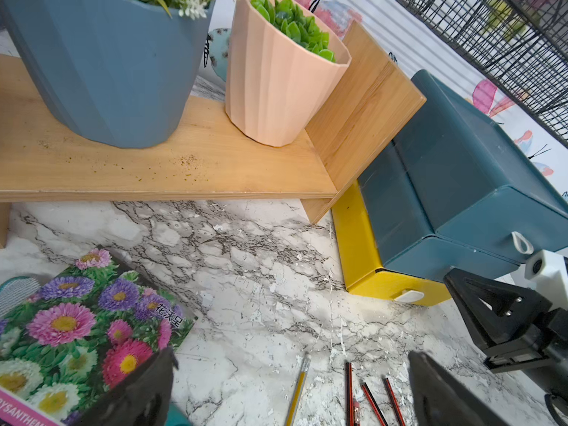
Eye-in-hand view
1. Left or right of the gripper: the seed packet at (59,335)?
left
2. Left or right of the gripper: the yellow lowest drawer at (364,247)?
right
3. Tell me the distance from the camera to the yellow lowest drawer at (364,247).
approximately 33.2 centimetres
4. Would a 5 centimetres advance of the TCP along its approach vector fall short of the seed packet at (59,335)? Write 1 for yes and 0 for no.
1
